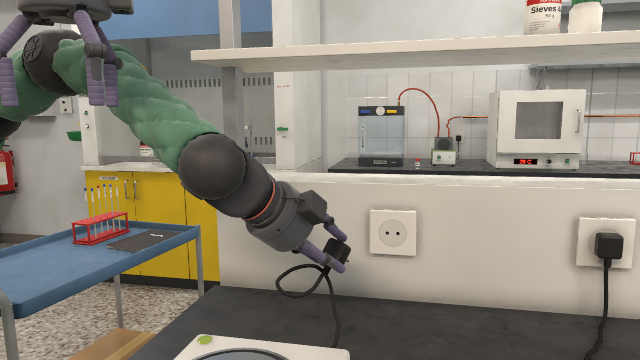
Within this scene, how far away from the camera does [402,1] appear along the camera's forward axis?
10.278 ft

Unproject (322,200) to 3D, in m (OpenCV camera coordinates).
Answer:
(0.003, 0.027, 0.577)

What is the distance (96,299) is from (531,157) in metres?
2.873

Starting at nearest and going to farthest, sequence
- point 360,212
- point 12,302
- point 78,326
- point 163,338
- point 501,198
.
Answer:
point 163,338
point 501,198
point 360,212
point 12,302
point 78,326

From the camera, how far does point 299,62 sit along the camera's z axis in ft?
2.685

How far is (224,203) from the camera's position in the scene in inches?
20.81

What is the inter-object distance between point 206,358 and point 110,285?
120.68 inches

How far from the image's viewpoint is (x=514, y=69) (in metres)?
3.038

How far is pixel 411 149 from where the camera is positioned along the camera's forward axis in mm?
3273

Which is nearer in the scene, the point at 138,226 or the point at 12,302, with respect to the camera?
the point at 12,302

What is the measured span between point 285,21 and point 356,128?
3.430ft

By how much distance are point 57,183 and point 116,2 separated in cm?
418.7

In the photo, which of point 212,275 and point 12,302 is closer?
point 12,302

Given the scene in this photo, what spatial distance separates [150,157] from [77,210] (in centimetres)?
157.6

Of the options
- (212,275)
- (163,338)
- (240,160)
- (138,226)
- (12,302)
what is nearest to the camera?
(240,160)

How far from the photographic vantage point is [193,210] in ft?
9.504

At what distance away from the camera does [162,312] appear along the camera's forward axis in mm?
2723

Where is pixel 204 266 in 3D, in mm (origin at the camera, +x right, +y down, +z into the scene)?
(-767, 575, 2942)

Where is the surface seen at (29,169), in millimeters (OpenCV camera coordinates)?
(-2663, -96, 4060)

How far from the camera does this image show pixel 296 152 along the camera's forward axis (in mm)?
2733

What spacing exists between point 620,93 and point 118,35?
328.7cm

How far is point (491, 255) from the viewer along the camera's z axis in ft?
2.560

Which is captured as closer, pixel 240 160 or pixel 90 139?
pixel 240 160
